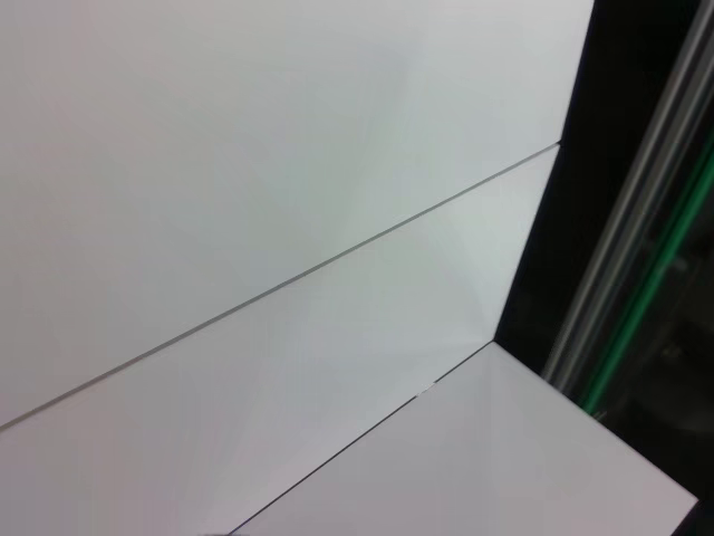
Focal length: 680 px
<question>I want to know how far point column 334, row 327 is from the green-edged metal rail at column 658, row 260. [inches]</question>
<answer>53.5 inches</answer>
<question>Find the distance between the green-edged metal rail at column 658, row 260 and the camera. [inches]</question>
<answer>70.9 inches</answer>
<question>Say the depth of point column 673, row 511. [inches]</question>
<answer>37.1 inches</answer>
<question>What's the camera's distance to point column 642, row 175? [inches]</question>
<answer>63.7 inches</answer>
